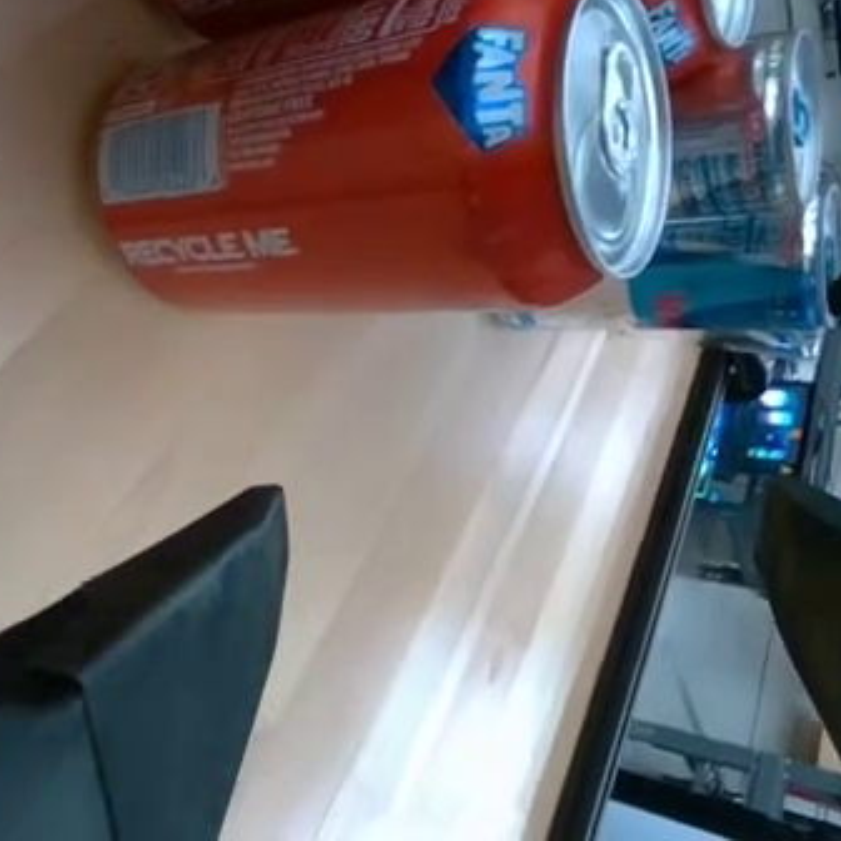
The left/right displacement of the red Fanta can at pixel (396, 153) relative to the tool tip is 2 centimeters left.
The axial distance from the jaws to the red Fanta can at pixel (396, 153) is 5 centimeters.
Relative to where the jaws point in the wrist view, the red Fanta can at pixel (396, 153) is 4 centimeters up.
